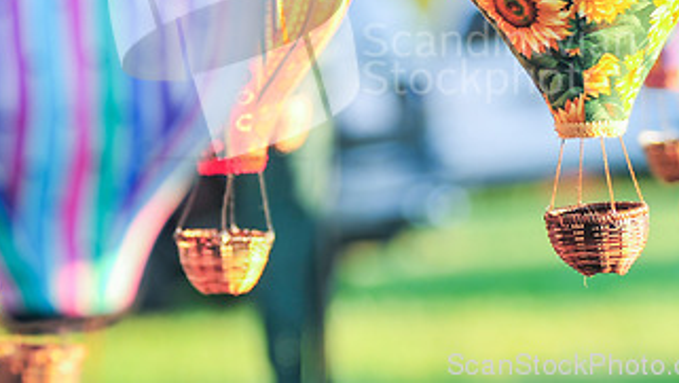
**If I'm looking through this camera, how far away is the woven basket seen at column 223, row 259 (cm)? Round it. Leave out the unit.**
129

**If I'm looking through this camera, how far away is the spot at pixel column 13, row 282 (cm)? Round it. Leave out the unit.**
90

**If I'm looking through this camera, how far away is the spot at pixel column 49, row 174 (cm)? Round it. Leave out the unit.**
89

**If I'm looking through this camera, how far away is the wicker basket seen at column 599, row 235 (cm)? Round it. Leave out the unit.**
116

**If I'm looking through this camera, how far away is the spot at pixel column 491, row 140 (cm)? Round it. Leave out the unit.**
161

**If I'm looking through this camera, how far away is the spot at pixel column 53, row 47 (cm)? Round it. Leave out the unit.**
87

